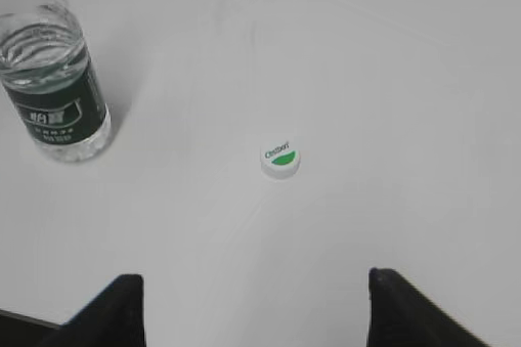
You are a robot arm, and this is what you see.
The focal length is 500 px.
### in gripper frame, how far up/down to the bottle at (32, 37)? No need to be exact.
It's 4 cm up.

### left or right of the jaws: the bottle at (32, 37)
The answer is left.

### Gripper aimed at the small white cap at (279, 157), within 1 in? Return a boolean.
false

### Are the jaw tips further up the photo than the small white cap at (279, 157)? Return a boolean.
False.

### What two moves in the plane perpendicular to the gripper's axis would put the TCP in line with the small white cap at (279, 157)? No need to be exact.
You'd move 2 cm right and 5 cm down.

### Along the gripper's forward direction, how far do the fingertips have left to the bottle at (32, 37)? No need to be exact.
About 21 cm, forward only.

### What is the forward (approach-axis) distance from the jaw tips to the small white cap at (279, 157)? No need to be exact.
26 cm ahead.

